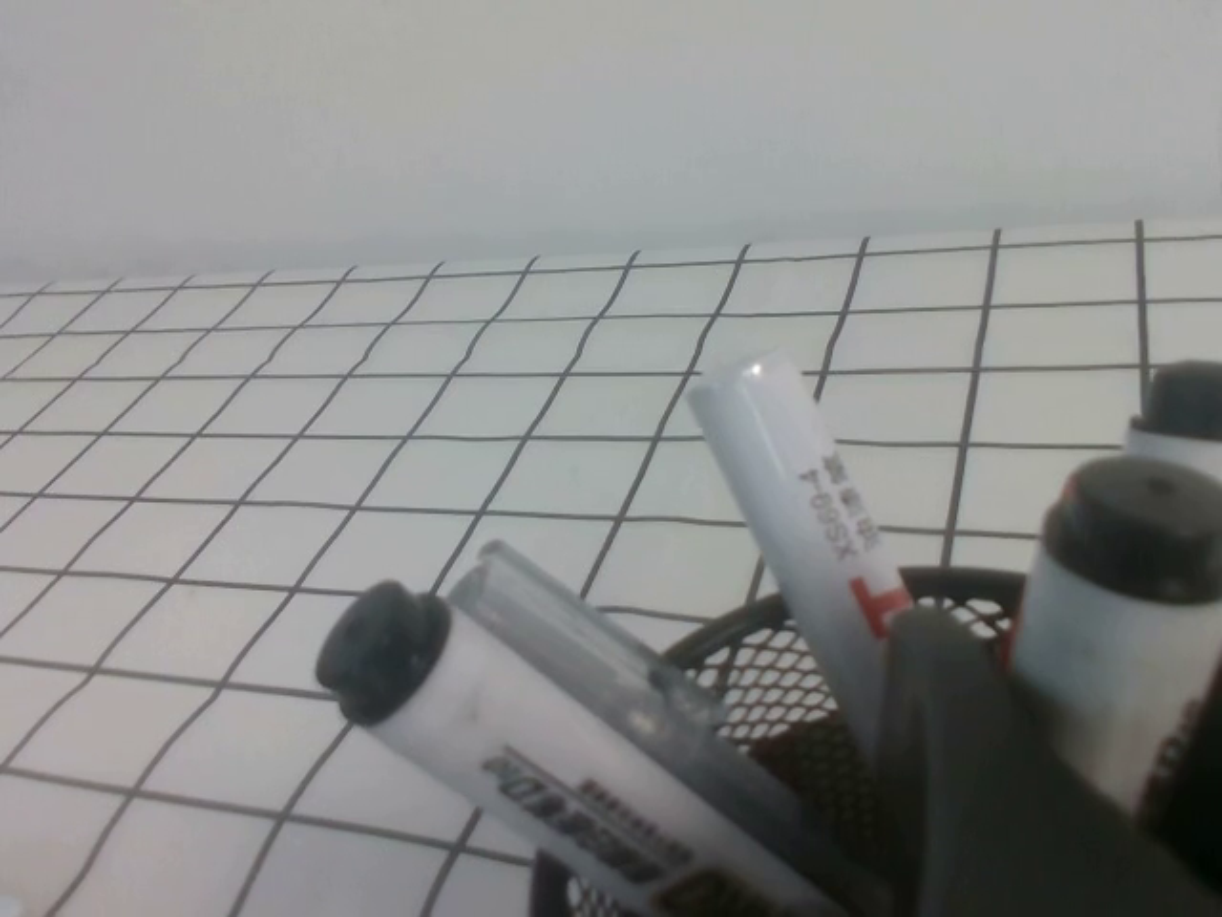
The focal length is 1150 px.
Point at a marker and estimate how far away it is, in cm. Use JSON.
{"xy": [812, 526], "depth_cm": 14.8}
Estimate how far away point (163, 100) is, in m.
0.53
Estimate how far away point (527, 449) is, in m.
0.39
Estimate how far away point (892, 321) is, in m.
0.40
